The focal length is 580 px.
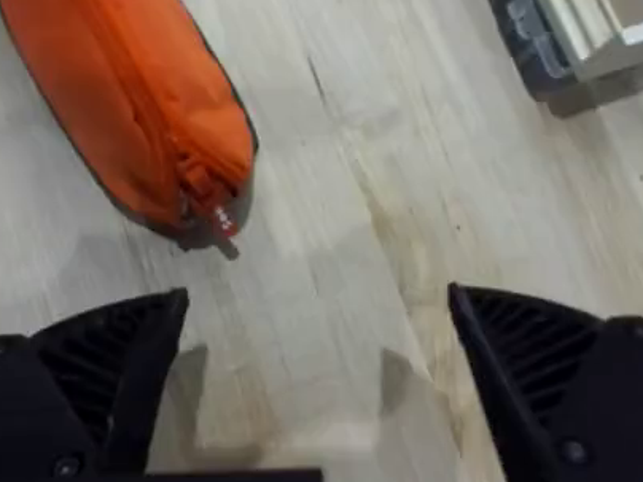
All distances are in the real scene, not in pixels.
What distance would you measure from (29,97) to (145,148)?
0.408 feet

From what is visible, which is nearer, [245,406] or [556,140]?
[245,406]

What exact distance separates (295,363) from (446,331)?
0.300 ft

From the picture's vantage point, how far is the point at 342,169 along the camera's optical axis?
1.152 feet

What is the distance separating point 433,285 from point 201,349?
13.9cm

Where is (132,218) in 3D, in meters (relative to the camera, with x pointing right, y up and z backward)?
(-0.103, 0.012, -0.317)

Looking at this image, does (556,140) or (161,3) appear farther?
(556,140)

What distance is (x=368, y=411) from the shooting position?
0.319m

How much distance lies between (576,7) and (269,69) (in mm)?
191

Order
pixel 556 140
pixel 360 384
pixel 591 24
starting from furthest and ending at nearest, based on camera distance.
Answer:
pixel 556 140 > pixel 591 24 > pixel 360 384

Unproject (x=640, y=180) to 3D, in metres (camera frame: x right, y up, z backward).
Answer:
(0.216, 0.041, -0.397)

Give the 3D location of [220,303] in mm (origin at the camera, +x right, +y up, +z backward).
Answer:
(-55, -34, -316)

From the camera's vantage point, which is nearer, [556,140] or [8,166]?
[8,166]

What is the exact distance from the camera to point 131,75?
0.781 feet

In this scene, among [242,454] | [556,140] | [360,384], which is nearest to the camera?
[242,454]

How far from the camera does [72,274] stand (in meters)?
0.304

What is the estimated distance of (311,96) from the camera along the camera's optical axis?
35.8 cm

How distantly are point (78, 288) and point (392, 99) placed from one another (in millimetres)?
217

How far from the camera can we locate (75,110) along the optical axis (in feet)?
0.874

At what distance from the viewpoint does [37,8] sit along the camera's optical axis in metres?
0.256

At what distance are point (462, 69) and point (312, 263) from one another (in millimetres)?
169

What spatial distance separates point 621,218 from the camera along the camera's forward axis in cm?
38.6

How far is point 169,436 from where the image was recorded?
0.295 m
